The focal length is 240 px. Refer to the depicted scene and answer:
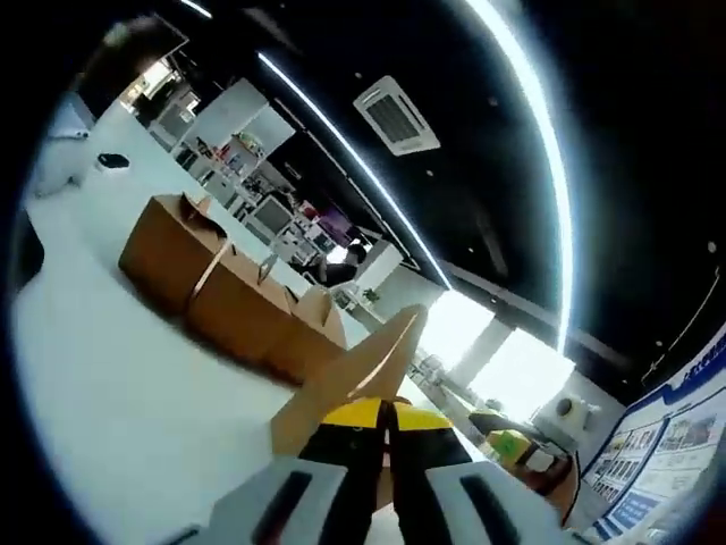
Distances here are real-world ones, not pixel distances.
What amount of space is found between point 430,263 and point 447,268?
1.440ft

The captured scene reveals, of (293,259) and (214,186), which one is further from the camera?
(293,259)

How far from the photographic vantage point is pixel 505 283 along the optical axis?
3872mm

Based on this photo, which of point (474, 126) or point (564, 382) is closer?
point (474, 126)

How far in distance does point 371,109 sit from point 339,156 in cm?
246.1

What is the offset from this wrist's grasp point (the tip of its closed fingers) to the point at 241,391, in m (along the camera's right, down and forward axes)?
(-0.133, 0.045, 0.065)

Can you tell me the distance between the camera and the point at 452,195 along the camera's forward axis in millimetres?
3020

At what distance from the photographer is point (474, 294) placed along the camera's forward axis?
4.889 m

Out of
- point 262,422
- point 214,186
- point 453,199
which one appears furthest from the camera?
point 453,199

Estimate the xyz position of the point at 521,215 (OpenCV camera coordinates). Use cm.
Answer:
(161.3, -88.6, 231.4)

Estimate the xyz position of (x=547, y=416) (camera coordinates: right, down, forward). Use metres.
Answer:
(0.213, 0.159, 0.222)

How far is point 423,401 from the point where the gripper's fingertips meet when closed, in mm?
809

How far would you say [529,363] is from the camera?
144.72 inches

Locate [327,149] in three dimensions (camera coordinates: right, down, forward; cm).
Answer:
(-115.6, -307.7, 441.0)

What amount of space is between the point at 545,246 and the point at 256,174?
20.154 feet

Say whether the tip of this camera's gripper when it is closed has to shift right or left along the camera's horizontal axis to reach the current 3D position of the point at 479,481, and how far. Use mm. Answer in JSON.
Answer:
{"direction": "right", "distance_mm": 28}

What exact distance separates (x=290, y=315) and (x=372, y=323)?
14.289ft

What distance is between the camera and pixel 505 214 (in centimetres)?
251.6

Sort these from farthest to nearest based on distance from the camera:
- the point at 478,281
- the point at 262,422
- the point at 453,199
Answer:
the point at 478,281 > the point at 453,199 > the point at 262,422

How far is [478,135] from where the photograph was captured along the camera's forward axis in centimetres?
180.8

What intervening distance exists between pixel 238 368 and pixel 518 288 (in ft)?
13.862

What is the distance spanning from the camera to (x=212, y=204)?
0.690 m

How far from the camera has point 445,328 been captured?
4.982 m

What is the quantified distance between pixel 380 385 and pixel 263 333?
0.169 meters

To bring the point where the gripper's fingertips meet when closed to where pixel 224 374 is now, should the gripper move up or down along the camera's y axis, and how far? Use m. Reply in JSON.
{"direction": "down", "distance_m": 0.029}

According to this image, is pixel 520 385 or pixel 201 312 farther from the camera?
pixel 520 385

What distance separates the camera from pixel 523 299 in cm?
371.3
